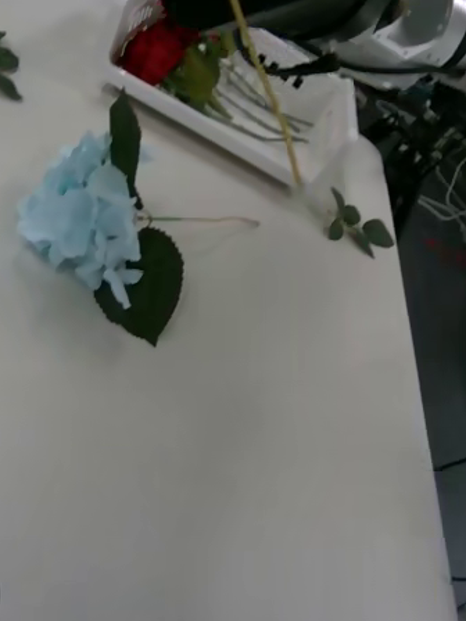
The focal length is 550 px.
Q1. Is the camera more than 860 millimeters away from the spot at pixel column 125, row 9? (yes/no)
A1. No

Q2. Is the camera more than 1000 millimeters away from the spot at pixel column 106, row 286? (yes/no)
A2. No

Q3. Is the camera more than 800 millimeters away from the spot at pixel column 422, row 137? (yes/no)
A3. Yes

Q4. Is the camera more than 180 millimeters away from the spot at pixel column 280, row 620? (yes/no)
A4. Yes

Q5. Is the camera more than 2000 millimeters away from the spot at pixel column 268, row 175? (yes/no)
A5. No

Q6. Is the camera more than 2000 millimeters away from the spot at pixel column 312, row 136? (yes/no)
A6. No

